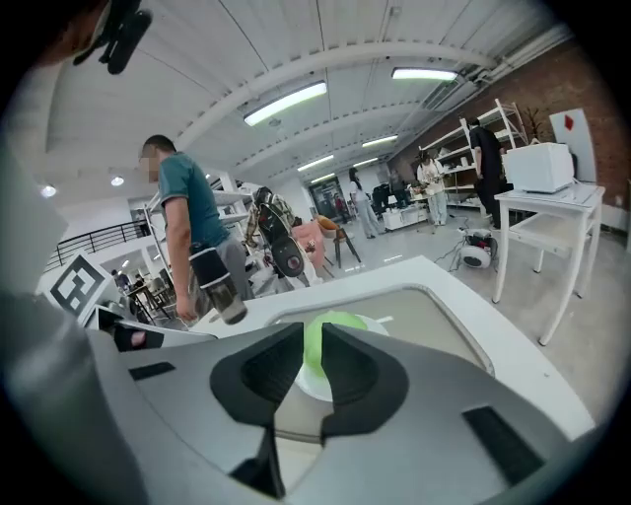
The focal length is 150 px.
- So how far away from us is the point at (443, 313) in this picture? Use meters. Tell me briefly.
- About 0.18 metres.
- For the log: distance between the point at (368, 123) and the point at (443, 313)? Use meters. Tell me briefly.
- ~4.72 metres
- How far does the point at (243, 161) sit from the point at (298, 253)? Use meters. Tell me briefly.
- Approximately 3.32 metres.
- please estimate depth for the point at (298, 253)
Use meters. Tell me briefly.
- The camera is 1.61 metres from the point at (298, 253).
